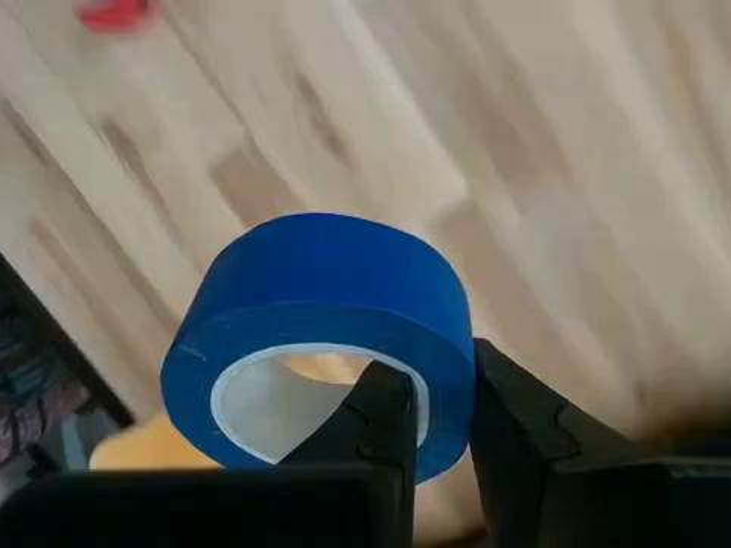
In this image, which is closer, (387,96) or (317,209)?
(387,96)

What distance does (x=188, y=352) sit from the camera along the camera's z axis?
0.296ft

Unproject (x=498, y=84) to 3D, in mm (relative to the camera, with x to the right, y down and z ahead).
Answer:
(70, -100, 254)

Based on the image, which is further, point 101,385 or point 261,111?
point 101,385

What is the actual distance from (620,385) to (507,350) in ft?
0.23

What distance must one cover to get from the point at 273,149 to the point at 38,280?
0.22m

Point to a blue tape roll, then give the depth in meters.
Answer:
[319, 329], 0.085 meters

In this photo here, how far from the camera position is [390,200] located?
0.29 m

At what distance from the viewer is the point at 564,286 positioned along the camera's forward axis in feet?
0.91

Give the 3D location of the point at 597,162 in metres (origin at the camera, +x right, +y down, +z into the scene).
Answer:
(0.123, -0.059, 0.252)

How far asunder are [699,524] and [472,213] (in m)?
0.25

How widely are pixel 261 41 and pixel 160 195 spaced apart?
12.0 cm

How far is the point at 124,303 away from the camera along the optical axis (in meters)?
0.37

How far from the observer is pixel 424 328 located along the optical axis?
8.3 centimetres

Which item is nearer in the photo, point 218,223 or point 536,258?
point 536,258

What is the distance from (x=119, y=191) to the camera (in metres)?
0.34

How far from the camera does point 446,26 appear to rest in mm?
253

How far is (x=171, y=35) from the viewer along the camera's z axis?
29.6 cm
